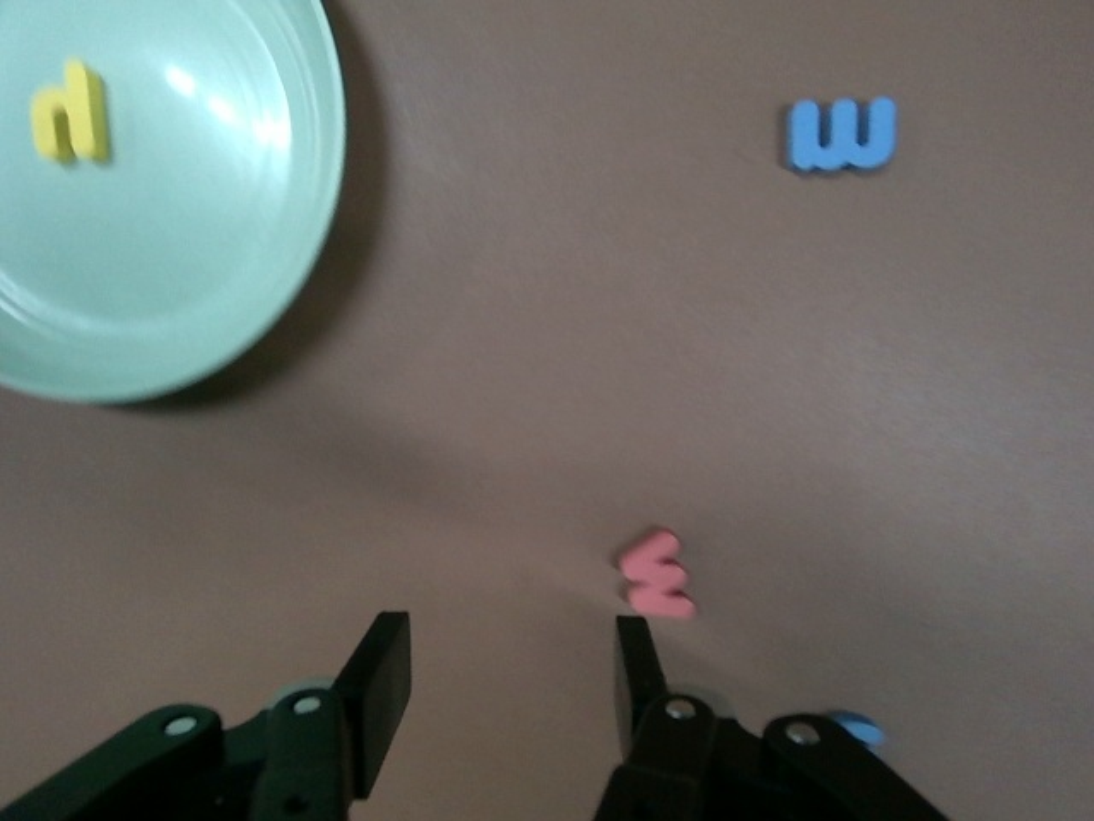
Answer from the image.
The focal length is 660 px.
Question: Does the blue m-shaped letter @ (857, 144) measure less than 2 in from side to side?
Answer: Yep

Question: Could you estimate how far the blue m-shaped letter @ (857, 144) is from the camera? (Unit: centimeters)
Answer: 24 cm

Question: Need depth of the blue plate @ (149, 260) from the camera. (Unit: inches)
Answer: 10 in

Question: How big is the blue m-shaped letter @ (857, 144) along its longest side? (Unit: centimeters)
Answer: 4 cm

